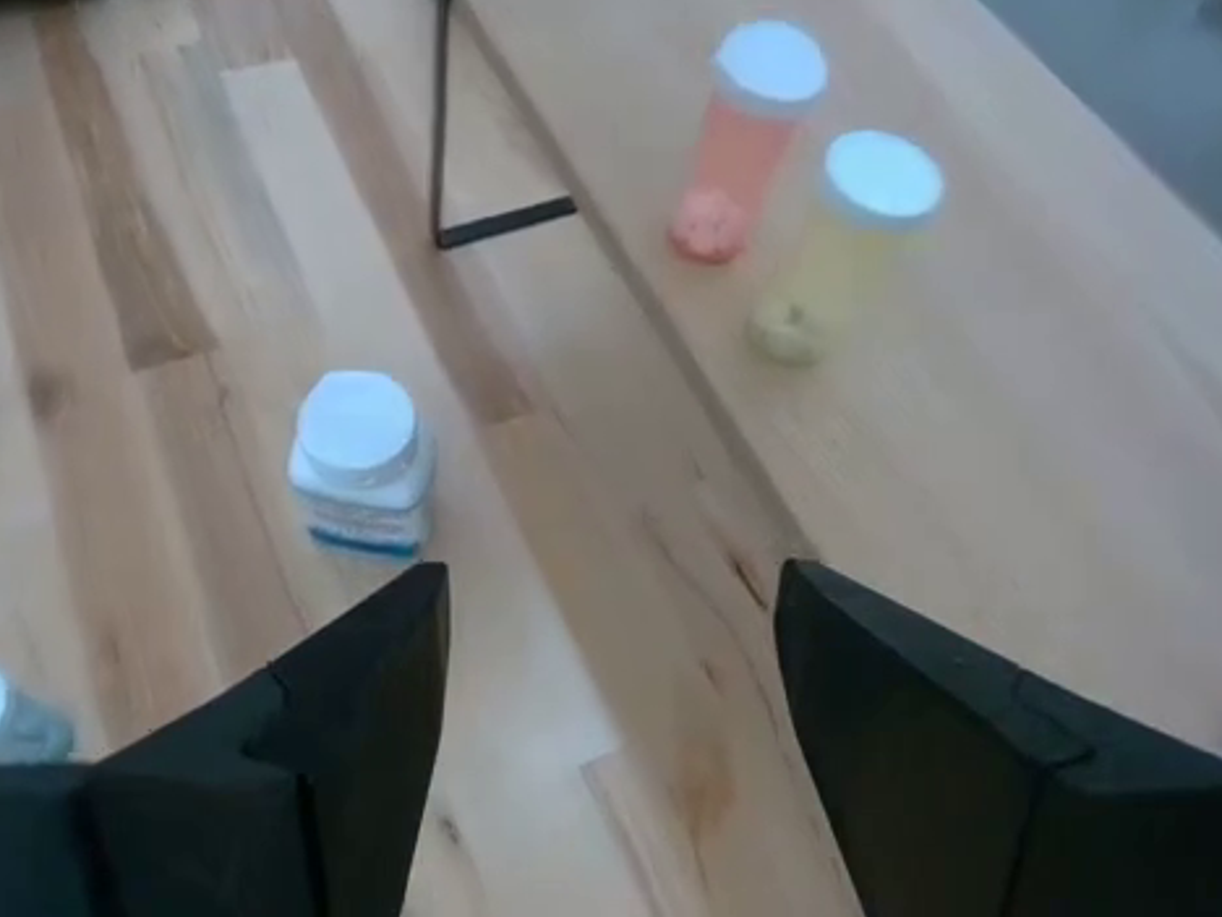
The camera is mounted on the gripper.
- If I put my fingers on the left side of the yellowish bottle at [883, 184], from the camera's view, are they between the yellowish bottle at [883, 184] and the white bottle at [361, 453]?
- Yes.
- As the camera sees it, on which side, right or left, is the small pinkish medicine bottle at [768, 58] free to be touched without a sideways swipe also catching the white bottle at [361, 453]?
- Right.
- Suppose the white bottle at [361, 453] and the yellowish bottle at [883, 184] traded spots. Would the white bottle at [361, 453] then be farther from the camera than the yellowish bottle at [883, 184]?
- No.
